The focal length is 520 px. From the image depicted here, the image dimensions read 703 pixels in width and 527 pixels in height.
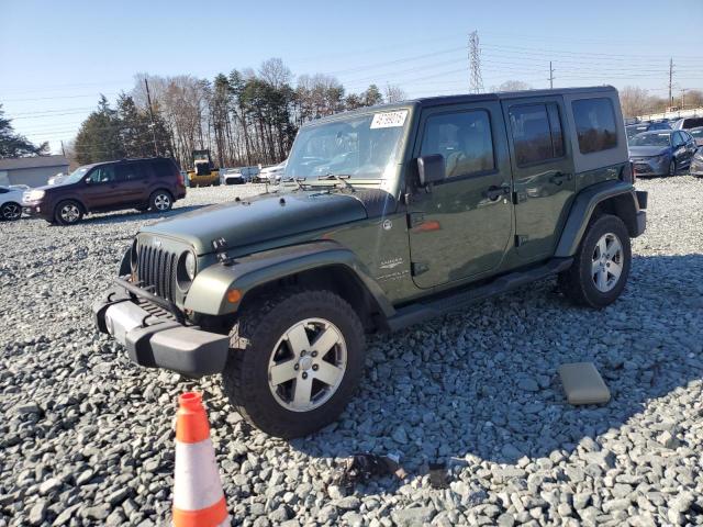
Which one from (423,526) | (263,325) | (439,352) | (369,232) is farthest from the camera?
(439,352)

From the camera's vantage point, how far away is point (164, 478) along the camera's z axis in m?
2.90

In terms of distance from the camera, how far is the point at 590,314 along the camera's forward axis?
192 inches

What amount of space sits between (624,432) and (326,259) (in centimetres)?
200

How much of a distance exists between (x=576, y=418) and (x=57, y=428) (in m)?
3.34

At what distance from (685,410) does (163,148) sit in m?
64.9

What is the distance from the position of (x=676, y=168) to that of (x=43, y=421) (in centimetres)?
1962

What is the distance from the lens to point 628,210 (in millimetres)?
5359

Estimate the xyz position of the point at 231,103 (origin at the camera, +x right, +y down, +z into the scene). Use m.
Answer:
(-15.29, -20.31, 66.62)

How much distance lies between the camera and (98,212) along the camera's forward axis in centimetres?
1683

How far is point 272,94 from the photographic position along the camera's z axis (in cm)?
6212

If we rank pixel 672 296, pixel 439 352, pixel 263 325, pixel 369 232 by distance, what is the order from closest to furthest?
pixel 263 325 → pixel 369 232 → pixel 439 352 → pixel 672 296

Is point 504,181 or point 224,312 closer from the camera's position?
point 224,312

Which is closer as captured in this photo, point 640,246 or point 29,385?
point 29,385

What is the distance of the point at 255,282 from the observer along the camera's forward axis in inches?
113

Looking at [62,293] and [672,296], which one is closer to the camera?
[672,296]

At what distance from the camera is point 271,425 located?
303cm

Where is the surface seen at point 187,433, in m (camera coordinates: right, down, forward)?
(-0.62, 0.65, 1.99)

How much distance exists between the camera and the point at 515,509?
2.49m

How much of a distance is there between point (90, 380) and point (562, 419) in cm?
344

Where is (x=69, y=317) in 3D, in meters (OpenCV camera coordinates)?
(-3.20, 0.62, 5.95)

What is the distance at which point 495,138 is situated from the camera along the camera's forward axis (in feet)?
14.0

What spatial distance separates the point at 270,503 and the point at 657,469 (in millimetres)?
1978
